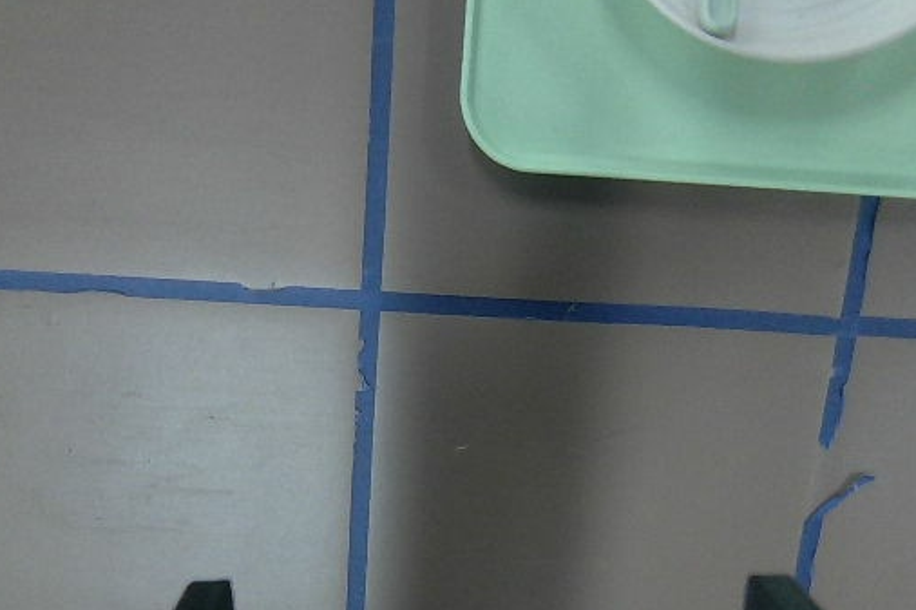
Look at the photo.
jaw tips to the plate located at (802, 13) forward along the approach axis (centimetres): 27
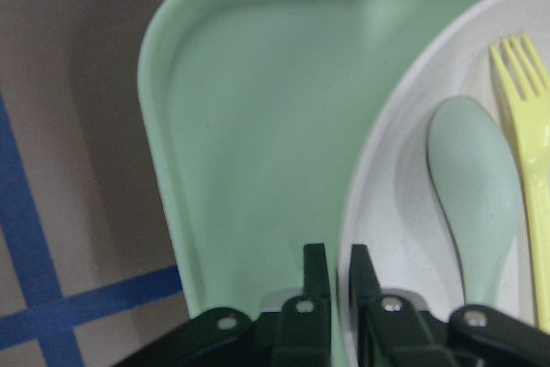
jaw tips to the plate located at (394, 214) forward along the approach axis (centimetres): 2
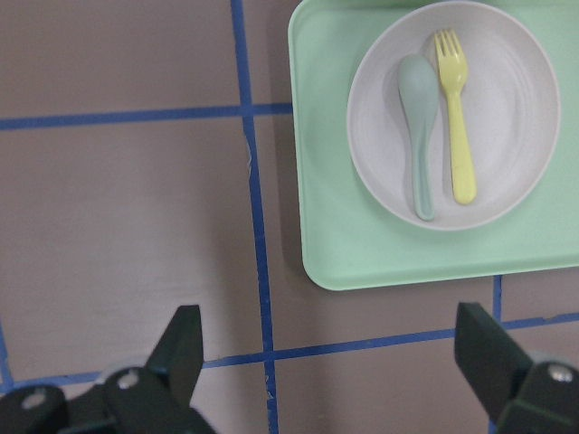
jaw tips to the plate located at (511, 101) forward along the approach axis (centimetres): 26
